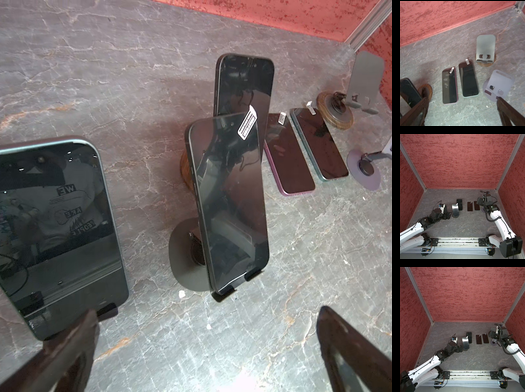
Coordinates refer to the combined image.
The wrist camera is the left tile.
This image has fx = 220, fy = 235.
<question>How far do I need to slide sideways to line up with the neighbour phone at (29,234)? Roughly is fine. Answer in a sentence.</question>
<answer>With respect to the gripper tips, the lateral displacement of the neighbour phone at (29,234) is 10 cm to the left.</answer>
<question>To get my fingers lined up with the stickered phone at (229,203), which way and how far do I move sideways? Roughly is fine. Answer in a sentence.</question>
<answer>Laterally, the stickered phone at (229,203) lies away from the gripper tips by 2 cm to the right.</answer>
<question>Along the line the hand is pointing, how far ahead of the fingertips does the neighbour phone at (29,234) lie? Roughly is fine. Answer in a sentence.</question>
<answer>Depth-wise, along the approach, the neighbour phone at (29,234) lies in front of the fingers by 5 cm.</answer>
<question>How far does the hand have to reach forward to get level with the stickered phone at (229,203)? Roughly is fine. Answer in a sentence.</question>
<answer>The approach depth from the fingertips to the stickered phone at (229,203) is about 11 cm.</answer>
